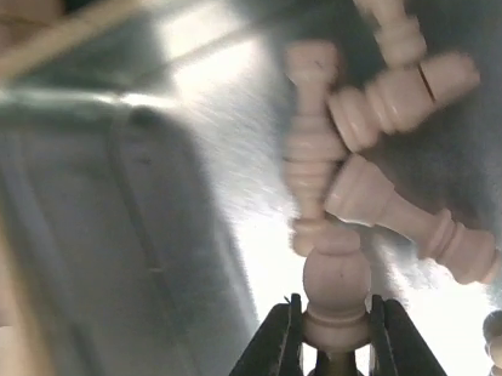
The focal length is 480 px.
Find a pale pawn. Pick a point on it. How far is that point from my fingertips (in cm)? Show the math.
Where the fingertips would meet: at (335, 328), depth: about 9.6 cm
Pale pawn: at (400, 100), depth: about 12.0 cm
Ahead = object depth - fingertip depth = 12.0 - 9.6 = 2.4 cm
Right of the fingertips: about 1.7 cm
Down from the fingertips: about -4.9 cm
Straight-line distance = sqrt(ahead^2 + right^2 + down^2) = sqrt(2.4^2 + 1.7^2 + (-4.9)^2) = 5.7 cm
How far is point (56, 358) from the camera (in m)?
0.10
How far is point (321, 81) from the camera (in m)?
0.13
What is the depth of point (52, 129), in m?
0.12
